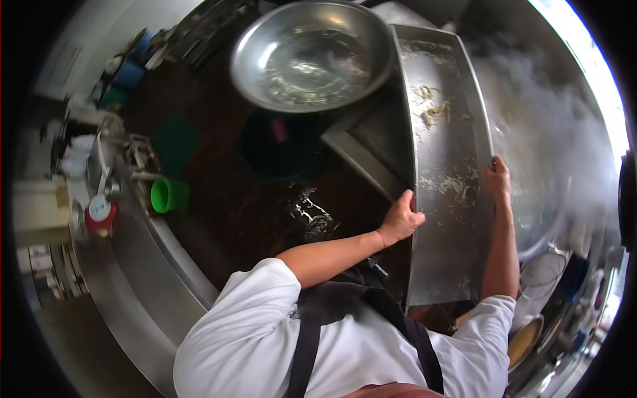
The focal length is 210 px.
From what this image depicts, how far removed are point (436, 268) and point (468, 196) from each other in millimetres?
224

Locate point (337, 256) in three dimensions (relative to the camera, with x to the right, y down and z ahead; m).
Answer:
(0.028, 0.108, 0.390)

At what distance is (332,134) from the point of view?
65.5 centimetres

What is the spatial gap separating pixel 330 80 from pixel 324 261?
2.441 ft

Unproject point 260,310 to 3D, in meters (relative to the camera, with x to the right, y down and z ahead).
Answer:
(-0.081, 0.141, 0.230)

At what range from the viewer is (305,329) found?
8.57 inches

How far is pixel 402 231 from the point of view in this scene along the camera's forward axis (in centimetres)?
40.1

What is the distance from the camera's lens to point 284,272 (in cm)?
33.2

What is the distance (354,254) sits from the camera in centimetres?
39.6

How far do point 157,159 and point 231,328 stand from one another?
1962 mm

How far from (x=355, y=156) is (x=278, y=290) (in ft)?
1.609

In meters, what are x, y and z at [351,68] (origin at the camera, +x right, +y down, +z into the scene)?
(0.123, -0.575, 0.743)

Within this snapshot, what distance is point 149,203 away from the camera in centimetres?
147.2

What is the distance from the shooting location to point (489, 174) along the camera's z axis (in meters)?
0.385

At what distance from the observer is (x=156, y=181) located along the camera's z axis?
4.060ft

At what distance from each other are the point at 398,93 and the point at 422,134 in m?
0.173

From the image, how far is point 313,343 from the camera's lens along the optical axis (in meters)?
0.196

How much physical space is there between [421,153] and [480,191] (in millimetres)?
216
